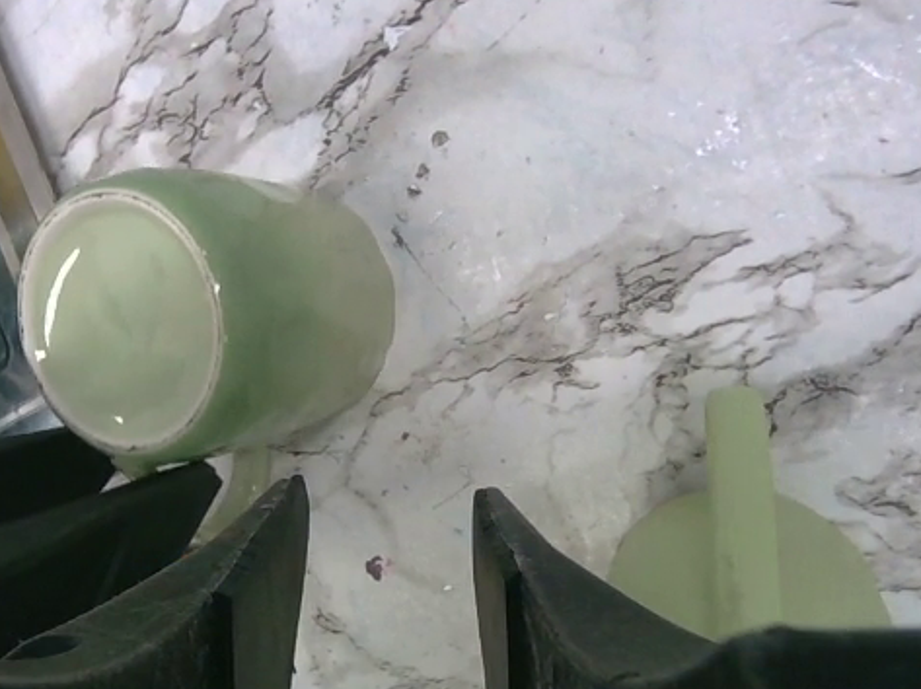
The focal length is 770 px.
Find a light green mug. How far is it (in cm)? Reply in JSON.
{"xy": [205, 314], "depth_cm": 18.9}
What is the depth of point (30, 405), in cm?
34.2
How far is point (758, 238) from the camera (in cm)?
22.1
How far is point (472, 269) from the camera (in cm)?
25.5
